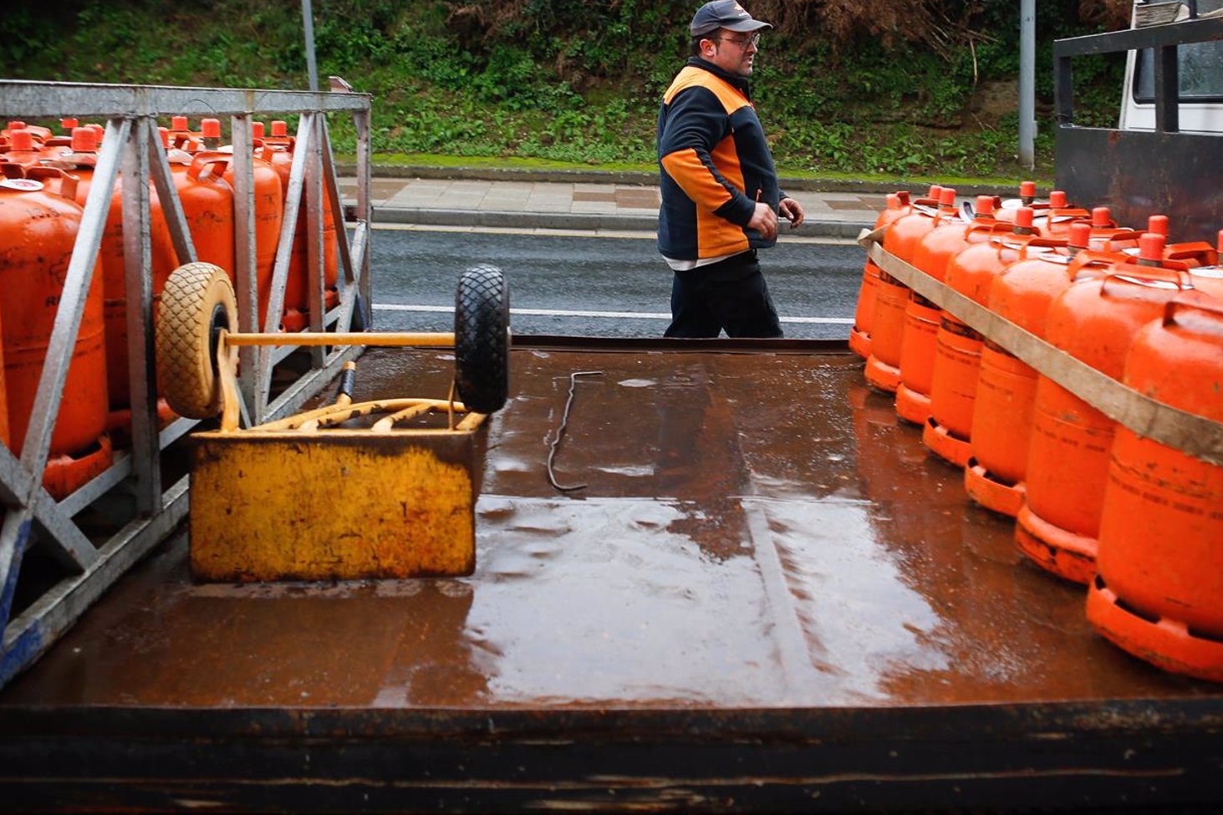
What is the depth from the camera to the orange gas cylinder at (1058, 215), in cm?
411.3
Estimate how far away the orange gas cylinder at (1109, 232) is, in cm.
368.8
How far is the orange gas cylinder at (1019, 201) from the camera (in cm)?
461.3
